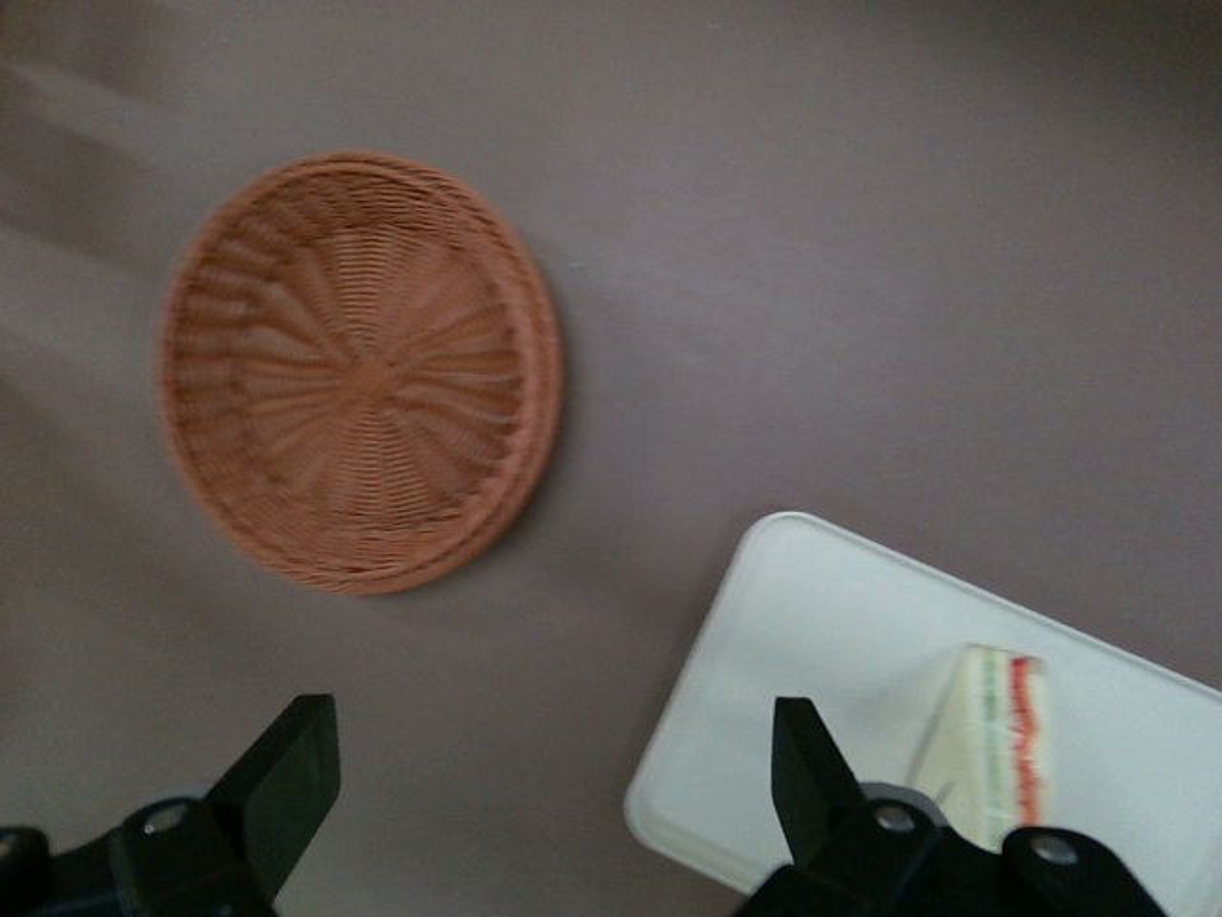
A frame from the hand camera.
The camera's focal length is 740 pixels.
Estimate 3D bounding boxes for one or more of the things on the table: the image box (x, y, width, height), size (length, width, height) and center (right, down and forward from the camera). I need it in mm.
1. brown wicker basket: [160, 153, 401, 441]; [280, 280, 59]; [-171, -55, 519] mm

